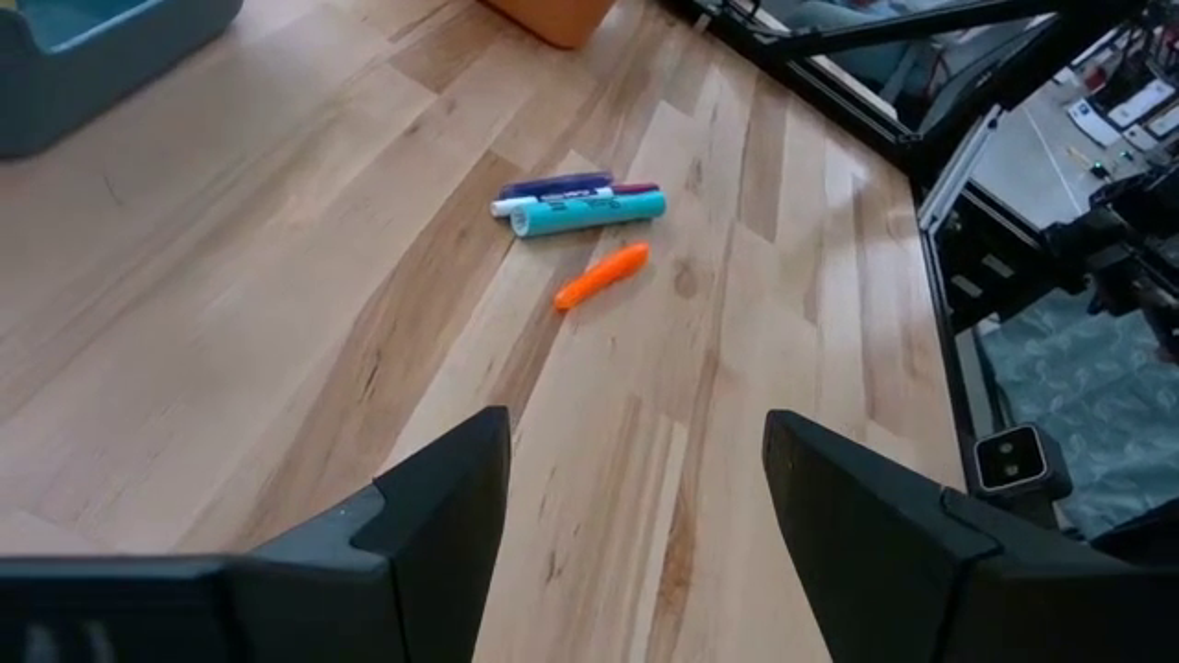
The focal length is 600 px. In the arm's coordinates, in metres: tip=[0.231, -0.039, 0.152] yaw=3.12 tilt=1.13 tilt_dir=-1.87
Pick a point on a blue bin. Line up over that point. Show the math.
Blue bin: at (87, 48)
Where the gripper would land: (406, 635)
Gap right in the picture ≈ -0.175 m
Gap up in the picture ≈ 0.174 m
Picture right, in the arm's axes = (cos(yaw), sin(yaw)) = (cos(3.12), sin(3.12)) = (-1.000, 0.022)
Picture up, in the arm's axes = (-sin(yaw), cos(yaw)) = (-0.022, -1.000)
Move = gap right · picture right + gap up · picture up = -0.175 · (-1.000, 0.022) + 0.174 · (-0.022, -1.000) = (0.171, -0.178) m
Target = tip + move = (0.231, -0.039) + (0.171, -0.178) = (0.402, -0.217) m
Distance to move = √(0.171² + (-0.178)²) = 0.247 m
Lined up before the move (within 0.02 m)? 0.247 ≥ 0.02, so no
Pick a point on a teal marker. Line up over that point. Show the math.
Teal marker: at (555, 218)
Where the gripper would land: (406, 635)
Gap right in the picture ≈ 0.034 m
Gap up in the picture ≈ 0.225 m
Picture right, in the arm's axes = (cos(yaw), sin(yaw)) = (cos(3.12), sin(3.12)) = (-1.000, 0.022)
Picture up, in the arm's axes = (-sin(yaw), cos(yaw)) = (-0.022, -1.000)
Move = gap right · picture right + gap up · picture up = 0.034 · (-1.000, 0.022) + 0.225 · (-0.022, -1.000) = (-0.039, -0.224) m
Target = tip + move = (0.231, -0.039) + (-0.039, -0.224) = (0.192, -0.263) m
Distance to move = √((-0.039)² + (-0.224)²) = 0.227 m
Lined up before the move (within 0.02 m)? 0.227 ≥ 0.02, so no
